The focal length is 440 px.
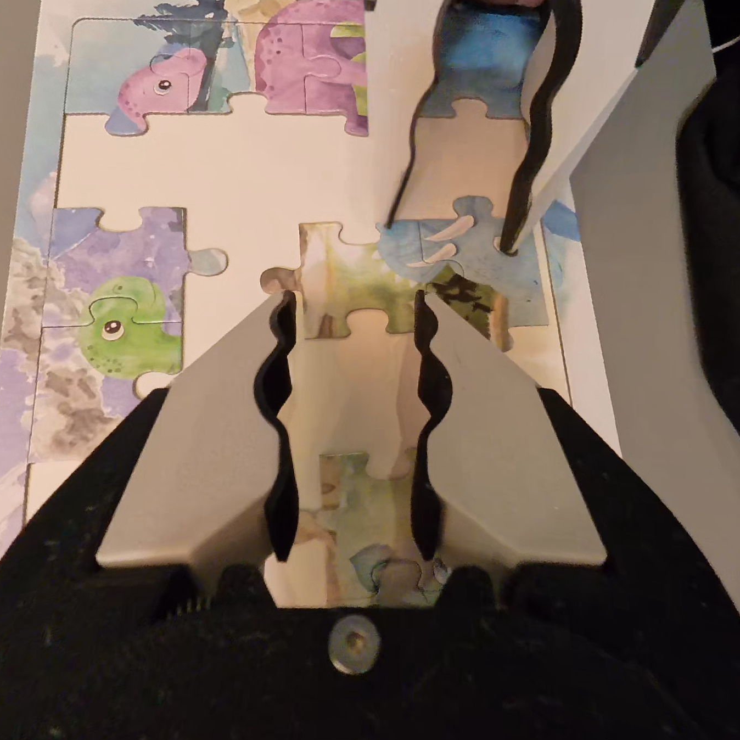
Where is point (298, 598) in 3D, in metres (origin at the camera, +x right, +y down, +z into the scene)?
(-0.023, 0.072, 0.146)

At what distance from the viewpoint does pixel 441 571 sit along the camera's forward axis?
5.98 inches

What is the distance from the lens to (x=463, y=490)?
7.4 centimetres

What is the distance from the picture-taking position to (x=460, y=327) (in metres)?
0.116

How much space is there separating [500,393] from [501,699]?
0.056 metres

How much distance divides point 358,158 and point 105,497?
0.503 ft

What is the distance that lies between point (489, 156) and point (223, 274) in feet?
0.394

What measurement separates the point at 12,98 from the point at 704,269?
282mm

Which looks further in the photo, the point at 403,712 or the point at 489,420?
the point at 489,420

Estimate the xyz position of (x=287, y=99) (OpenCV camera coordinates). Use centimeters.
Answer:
(-3.5, -11.3, 17.6)

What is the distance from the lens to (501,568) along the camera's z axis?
67 mm

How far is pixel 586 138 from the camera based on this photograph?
13.9cm

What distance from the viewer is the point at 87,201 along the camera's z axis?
0.527 feet

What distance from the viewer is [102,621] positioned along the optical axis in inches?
2.25

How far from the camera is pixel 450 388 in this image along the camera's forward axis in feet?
0.317
